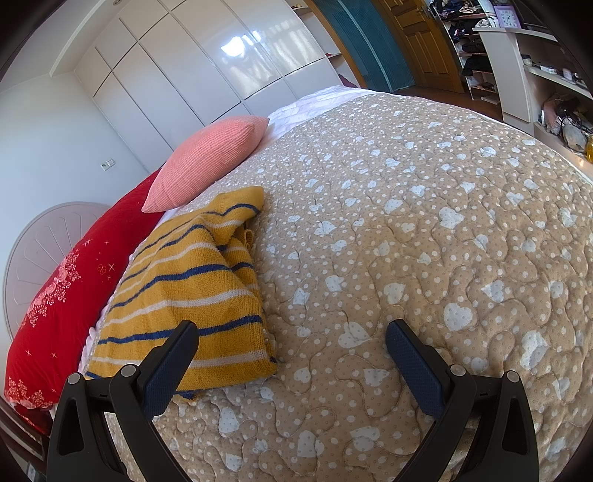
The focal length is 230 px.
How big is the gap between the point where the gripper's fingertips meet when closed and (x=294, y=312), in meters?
0.01

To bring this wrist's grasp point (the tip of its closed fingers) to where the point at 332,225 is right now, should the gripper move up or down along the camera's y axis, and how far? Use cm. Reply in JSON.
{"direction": "up", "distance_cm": 6.0}

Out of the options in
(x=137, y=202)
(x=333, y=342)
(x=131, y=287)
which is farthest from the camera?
(x=137, y=202)

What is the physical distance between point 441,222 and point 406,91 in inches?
121.67

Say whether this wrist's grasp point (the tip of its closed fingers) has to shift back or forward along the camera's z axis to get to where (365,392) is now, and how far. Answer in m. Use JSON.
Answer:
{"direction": "back", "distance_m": 0.045}

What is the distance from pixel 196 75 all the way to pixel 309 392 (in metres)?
2.20

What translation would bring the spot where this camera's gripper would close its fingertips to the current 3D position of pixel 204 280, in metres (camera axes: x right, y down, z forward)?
(-0.057, -0.021, 0.009)

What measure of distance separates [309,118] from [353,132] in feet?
1.11

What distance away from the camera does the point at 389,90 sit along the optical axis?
215.3cm

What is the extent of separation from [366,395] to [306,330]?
0.05m

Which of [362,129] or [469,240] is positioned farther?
[362,129]

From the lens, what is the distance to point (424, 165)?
0.517 ft

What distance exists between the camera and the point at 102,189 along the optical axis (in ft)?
4.38

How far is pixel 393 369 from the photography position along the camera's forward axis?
0.279 feet

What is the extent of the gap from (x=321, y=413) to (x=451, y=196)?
0.499 feet

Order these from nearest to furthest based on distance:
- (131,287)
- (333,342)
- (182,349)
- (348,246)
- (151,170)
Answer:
(182,349)
(333,342)
(348,246)
(131,287)
(151,170)

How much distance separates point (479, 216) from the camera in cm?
10.1

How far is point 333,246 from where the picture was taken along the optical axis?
0.523 feet

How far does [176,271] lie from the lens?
0.15 metres

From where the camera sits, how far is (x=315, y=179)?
24.9 cm

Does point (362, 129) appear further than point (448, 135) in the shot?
Yes

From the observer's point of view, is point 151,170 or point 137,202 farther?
point 151,170

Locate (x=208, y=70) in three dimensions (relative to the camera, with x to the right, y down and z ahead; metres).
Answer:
(-0.697, -1.560, 1.345)

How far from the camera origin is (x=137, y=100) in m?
1.39

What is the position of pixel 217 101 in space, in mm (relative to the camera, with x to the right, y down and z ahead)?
(-637, -1328, 1555)

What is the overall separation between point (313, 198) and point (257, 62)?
192.6 cm

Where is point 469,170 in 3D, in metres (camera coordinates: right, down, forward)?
(0.135, -0.065, 0.125)
